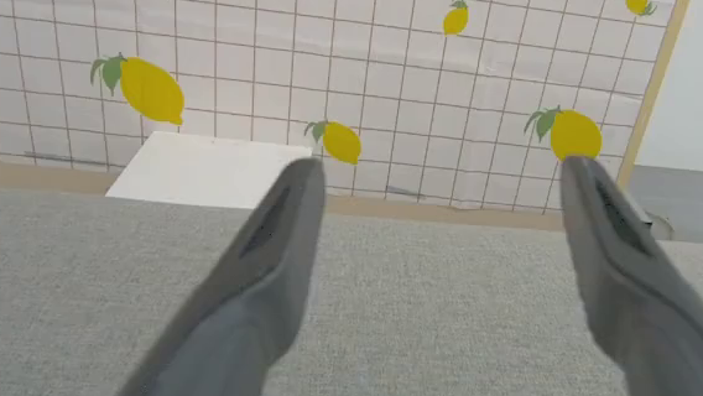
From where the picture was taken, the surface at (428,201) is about 92.8 centimeters away.
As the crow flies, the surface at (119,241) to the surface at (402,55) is 55.1 centimeters.
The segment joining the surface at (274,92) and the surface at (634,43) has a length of 49.9 centimeters.
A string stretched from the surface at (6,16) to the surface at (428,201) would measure 62.0 centimeters.
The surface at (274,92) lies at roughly 84.0 centimeters from the camera.
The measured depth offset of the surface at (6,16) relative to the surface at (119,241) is 46.2 centimeters.
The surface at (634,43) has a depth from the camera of 78.1 centimeters.
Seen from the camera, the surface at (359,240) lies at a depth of 35.0 centimeters.
